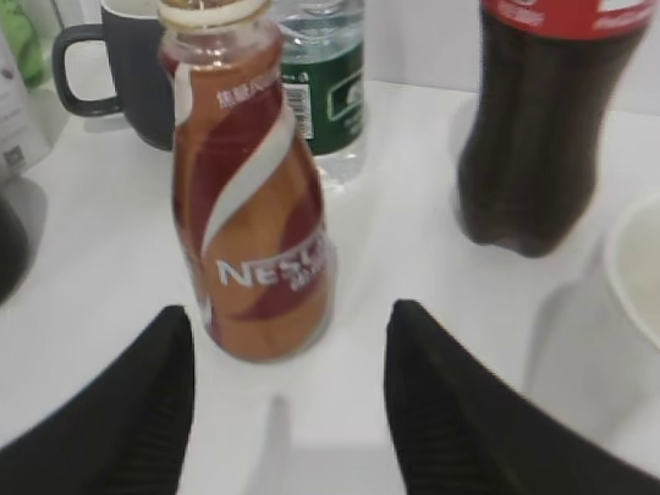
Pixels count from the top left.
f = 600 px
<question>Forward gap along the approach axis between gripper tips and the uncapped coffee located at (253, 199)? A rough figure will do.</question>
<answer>3 in</answer>
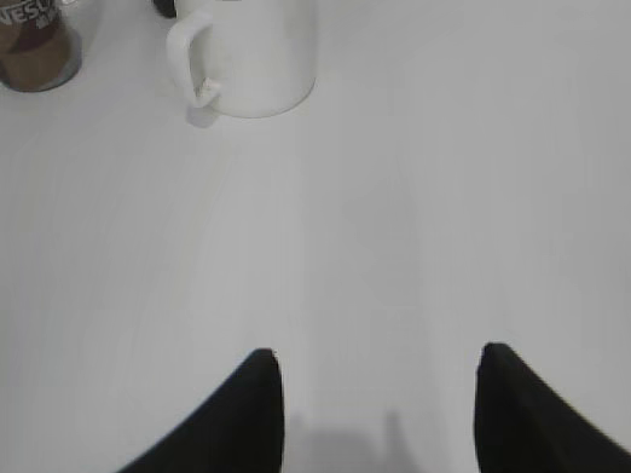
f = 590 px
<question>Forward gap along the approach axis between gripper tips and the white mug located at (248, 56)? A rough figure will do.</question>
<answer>12 in</answer>
